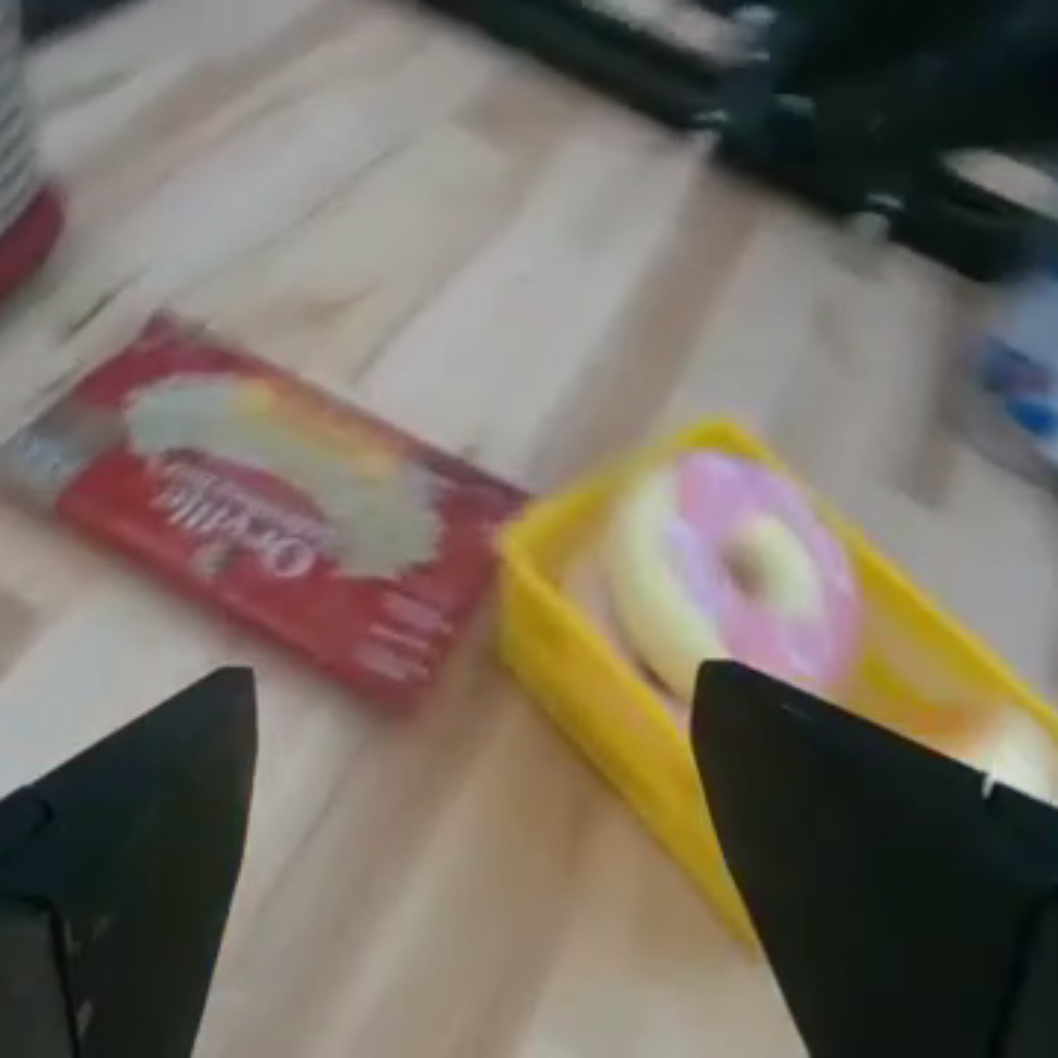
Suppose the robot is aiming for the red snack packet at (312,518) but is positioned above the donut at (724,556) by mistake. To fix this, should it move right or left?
left

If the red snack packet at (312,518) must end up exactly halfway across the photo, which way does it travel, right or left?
right

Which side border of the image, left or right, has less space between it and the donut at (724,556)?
right

